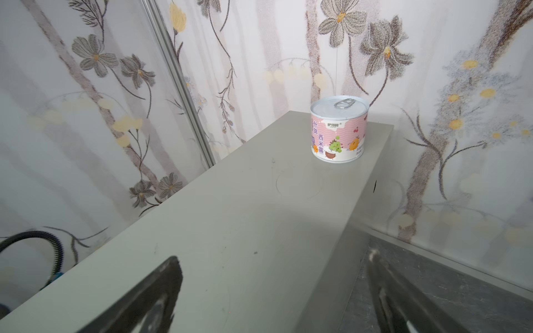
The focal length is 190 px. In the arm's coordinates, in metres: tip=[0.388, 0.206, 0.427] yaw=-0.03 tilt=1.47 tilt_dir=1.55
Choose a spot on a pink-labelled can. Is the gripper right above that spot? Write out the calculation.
Pink-labelled can: pixel (339, 113)
Spot straight below the gripper: (285, 324)
Error right in the picture: about 0.087 m
Error up in the picture: about 0.178 m
Picture right, in the arm's axes = (cos(yaw), sin(yaw)) = (cos(-0.03), sin(-0.03)) = (1.000, -0.030)
Picture up, in the arm's axes = (-sin(yaw), cos(yaw)) = (0.030, 1.000)
Move = error right * picture right + error up * picture up = 0.087 * (1.000, -0.030) + 0.178 * (0.030, 1.000) = (0.092, 0.175) m
New position = tip + move = (0.388, 0.206) + (0.092, 0.175) = (0.480, 0.381) m
Distance to move = sqrt(0.092^2 + 0.175^2) = 0.198 m
Lined up (within 0.02 m)? 0.198 >= 0.02, so no
